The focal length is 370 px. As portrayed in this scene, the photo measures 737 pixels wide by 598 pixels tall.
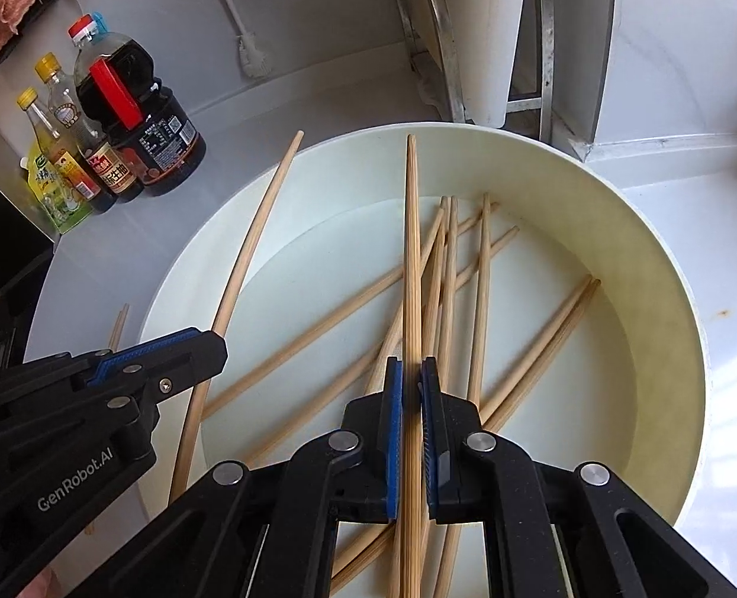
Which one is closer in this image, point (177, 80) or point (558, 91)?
point (558, 91)

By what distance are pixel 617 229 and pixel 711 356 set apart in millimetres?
121

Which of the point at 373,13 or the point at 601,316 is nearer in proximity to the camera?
the point at 601,316

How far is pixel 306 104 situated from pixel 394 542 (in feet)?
1.474

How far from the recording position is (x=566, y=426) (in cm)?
15.4

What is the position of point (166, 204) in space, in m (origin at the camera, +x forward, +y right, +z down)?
(0.391, -0.252, -0.112)

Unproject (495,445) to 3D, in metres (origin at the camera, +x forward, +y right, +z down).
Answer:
(0.075, 0.028, 0.034)

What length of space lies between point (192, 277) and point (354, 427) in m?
0.174

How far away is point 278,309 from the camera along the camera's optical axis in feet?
0.773

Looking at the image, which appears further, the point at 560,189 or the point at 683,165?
the point at 683,165

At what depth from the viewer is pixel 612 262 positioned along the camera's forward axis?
0.537 ft

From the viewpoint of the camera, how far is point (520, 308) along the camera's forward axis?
189 mm

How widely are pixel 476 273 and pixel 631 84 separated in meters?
0.172

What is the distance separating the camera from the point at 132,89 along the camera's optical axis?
0.959ft

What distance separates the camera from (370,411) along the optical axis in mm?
94

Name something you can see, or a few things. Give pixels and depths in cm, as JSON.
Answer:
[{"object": "wide cream basin", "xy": [668, 298], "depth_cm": 12.3}]

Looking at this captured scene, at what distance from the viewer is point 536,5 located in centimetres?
15.2

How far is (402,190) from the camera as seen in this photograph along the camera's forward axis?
24.4 cm
